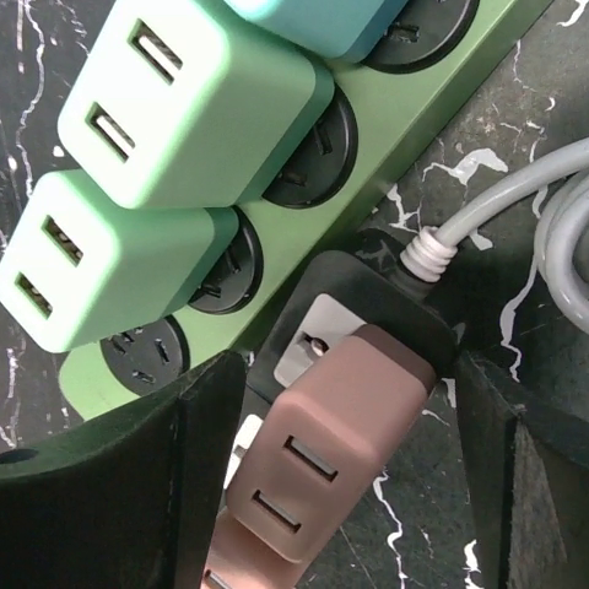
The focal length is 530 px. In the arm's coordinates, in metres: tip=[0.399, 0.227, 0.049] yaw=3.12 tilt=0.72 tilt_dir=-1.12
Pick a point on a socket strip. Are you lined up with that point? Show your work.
Socket strip: pixel (404, 119)
Spot straight below the gripper: (345, 362)
Offset right in the image ≈ 0.016 m
Offset up in the image ≈ 0.064 m
Image right, in the arm's axes = (cos(yaw), sin(yaw)) = (cos(3.12), sin(3.12)) = (-1.000, 0.022)
Image up, in the arm's axes = (-sin(yaw), cos(yaw)) = (-0.022, -1.000)
Move = offset right × image right + offset up × image up = 0.016 × (-1.000, 0.022) + 0.064 × (-0.022, -1.000) = (-0.017, -0.064) m
Target = tip + move = (0.399, 0.227) + (-0.017, -0.064) = (0.382, 0.163) m
Distance to move = √((-0.017)² + (-0.064)²) = 0.066 m
Lined up (within 0.02 m)? 0.066 ≥ 0.02, so no
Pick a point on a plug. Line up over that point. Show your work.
Plug: pixel (103, 266)
Spot straight below the gripper: (345, 362)
Offset right in the image ≈ -0.035 m
Offset up in the image ≈ 0.032 m
Image right, in the arm's axes = (cos(yaw), sin(yaw)) = (cos(3.12), sin(3.12)) = (-1.000, 0.022)
Image up, in the arm's axes = (-sin(yaw), cos(yaw)) = (-0.022, -1.000)
Move = offset right × image right + offset up × image up = -0.035 × (-1.000, 0.022) + 0.032 × (-0.022, -1.000) = (0.034, -0.033) m
Target = tip + move = (0.399, 0.227) + (0.034, -0.033) = (0.433, 0.194) m
Distance to move = √(0.034² + (-0.033)²) = 0.047 m
Lined up before the move (within 0.02 m)? 0.047 ≥ 0.02, so no
